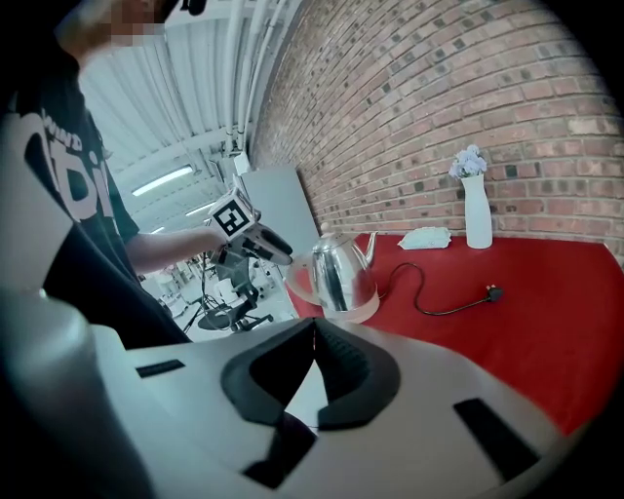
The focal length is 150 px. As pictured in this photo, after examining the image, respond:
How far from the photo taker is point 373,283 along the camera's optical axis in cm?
33.4

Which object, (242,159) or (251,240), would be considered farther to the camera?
(242,159)

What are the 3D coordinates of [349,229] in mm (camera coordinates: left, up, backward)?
(-278, 124, -1119)

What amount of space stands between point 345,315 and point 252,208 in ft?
1.054

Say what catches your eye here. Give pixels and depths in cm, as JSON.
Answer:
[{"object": "kettle", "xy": [341, 274], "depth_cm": 31.4}]

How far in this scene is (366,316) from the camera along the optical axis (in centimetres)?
32.2

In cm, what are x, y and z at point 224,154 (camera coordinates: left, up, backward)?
(182.1, 186.5, -245.8)

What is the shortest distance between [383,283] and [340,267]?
0.210 m

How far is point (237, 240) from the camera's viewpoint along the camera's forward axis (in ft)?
0.865

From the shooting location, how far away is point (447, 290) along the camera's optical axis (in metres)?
0.282

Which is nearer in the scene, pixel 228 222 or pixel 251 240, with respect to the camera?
pixel 228 222

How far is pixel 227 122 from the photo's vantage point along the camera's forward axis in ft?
4.885

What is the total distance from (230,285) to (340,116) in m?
1.779

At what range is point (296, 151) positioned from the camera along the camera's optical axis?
126.6 cm

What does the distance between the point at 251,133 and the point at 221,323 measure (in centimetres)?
295.8

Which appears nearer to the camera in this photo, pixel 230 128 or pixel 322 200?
pixel 322 200

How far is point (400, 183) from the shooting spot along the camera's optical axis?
0.624 m

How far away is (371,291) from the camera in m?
0.327
